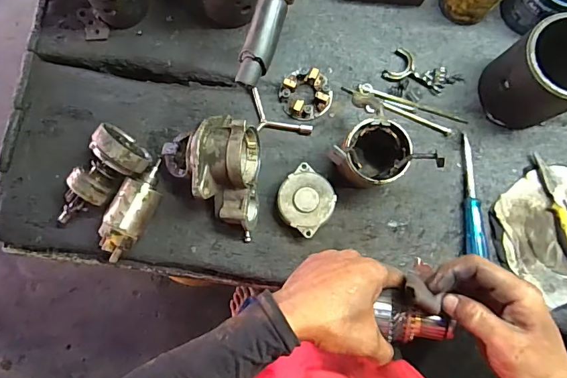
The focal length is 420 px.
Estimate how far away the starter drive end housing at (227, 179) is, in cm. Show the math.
Opposite edges: (250, 125), (244, 241)
True size ~ 15.7 cm
Size in pixels = sqrt((250 - 244)**2 + (241 - 125)**2) = 116 px
Distance = focal length * true size / size in pixels = 420 * 15.7 / 116 = 56.8 cm
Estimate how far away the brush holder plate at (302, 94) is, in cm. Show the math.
Opposite edges: (277, 94), (333, 94)
True size ~ 8.1 cm
Size in pixels = 333 - 277 = 56 px
Distance = focal length * true size / size in pixels = 420 * 8.1 / 56 = 60.8 cm
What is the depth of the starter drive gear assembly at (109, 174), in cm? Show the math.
Opposite edges: (133, 138), (59, 223)
True size ~ 15.2 cm
Size in pixels = sqrt((133 - 59)**2 + (223 - 138)**2) = 113 px
Distance = focal length * true size / size in pixels = 420 * 15.2 / 113 = 56.5 cm
